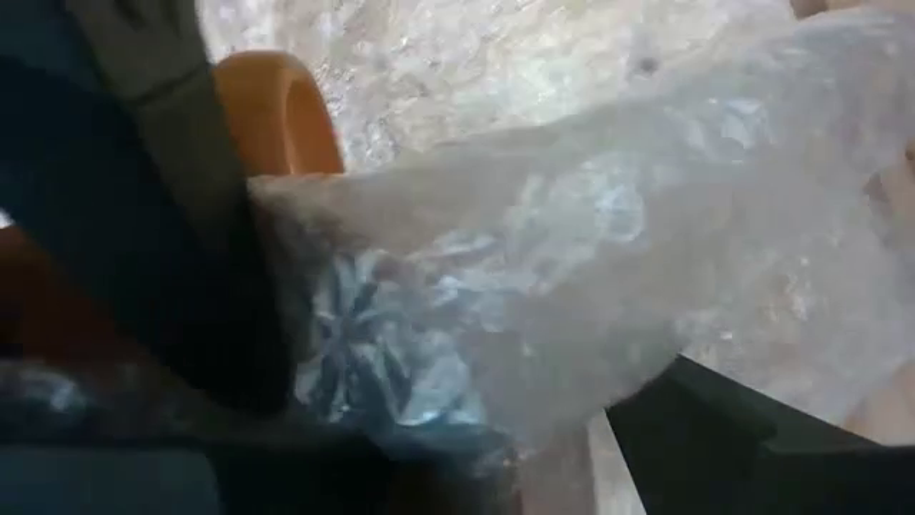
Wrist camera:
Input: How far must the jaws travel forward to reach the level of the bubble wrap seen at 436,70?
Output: Roughly 7.4 cm ahead of the tips.
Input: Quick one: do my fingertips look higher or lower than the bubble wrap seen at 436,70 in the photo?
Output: The fingertips are lower in the photo.
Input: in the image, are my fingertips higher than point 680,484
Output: Yes.
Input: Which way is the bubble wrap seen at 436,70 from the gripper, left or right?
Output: I'd say left.
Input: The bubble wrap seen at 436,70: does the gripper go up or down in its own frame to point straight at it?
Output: It's up.
